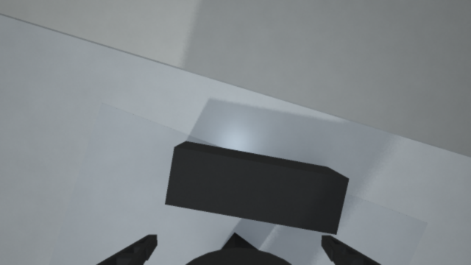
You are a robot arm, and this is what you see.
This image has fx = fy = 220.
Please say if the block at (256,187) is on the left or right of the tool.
Right.

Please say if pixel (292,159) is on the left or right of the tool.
Right.

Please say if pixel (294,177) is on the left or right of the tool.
Right.

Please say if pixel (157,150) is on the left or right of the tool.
Left.

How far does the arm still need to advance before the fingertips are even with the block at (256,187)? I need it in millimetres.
64 mm.

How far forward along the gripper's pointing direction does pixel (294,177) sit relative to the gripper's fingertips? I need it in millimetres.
65 mm.

